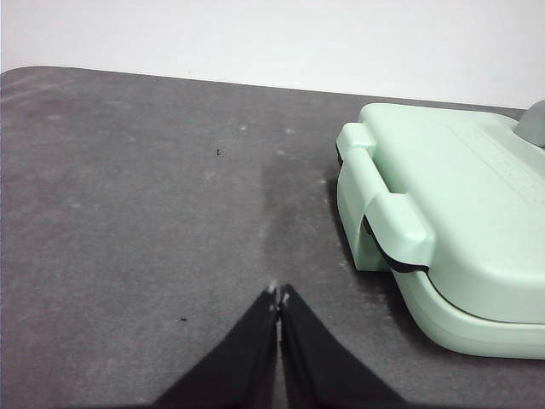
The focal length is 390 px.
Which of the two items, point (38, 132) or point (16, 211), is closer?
point (16, 211)

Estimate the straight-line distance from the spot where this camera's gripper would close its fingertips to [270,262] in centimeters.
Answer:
18.3

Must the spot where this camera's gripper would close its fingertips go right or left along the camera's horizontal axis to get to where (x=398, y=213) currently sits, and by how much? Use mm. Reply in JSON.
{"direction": "right", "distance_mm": 74}

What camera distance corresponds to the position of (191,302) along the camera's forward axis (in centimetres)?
26.3

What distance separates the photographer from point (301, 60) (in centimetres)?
67.5

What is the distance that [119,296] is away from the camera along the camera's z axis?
260 millimetres

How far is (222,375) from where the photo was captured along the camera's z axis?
0.243 ft

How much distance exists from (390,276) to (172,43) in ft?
1.759

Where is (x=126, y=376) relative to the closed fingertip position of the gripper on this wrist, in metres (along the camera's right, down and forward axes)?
(-0.085, 0.065, 0.092)

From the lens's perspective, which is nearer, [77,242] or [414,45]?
[77,242]

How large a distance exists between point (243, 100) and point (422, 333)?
45.6 cm

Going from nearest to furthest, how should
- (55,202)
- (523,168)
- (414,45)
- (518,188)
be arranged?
(518,188), (523,168), (55,202), (414,45)

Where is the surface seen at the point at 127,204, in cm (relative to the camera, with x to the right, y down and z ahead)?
(-13.5, 0.0, 34.6)

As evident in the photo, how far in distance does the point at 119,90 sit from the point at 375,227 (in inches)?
19.35

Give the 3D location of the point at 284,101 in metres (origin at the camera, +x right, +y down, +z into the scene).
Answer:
(0.010, -0.169, 0.632)

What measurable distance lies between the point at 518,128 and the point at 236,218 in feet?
0.874

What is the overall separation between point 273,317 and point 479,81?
76.4cm

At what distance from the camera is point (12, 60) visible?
2.085 feet

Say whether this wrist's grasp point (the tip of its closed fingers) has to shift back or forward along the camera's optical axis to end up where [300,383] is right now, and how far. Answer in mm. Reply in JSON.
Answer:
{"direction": "back", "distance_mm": 38}

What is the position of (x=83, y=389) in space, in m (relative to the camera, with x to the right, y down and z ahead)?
(-0.103, 0.098, 0.206)

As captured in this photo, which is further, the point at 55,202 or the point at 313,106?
the point at 313,106

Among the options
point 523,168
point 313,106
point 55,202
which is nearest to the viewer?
point 523,168

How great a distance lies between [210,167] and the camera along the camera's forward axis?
421 millimetres

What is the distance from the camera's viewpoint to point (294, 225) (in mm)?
349

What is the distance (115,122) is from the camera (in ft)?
1.612

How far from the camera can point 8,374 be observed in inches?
8.16

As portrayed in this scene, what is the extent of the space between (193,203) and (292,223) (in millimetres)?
94
